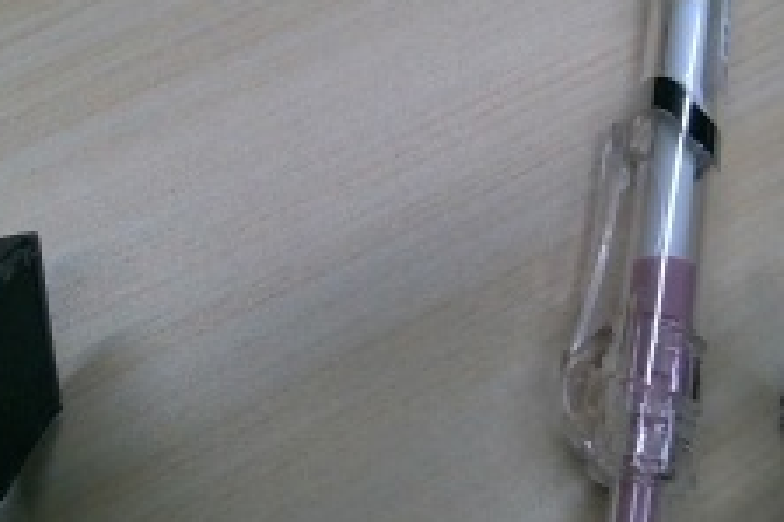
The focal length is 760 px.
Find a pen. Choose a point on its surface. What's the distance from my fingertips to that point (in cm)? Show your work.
Where the fingertips would meet: at (422, 271), depth ≈ 11.2 cm
Pen: at (663, 243), depth ≈ 10.4 cm
Ahead = object depth - fingertip depth = 10.4 - 11.2 = -0.8 cm
Right of the fingertips ≈ 3.3 cm
Down from the fingertips ≈ -0.4 cm
Distance = sqrt(ahead^2 + right^2 + down^2) = sqrt((-0.8)^2 + 3.3^2 + (-0.4)^2) = 3.4 cm
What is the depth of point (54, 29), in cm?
12.5
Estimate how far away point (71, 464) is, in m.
0.098
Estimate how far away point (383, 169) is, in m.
0.115
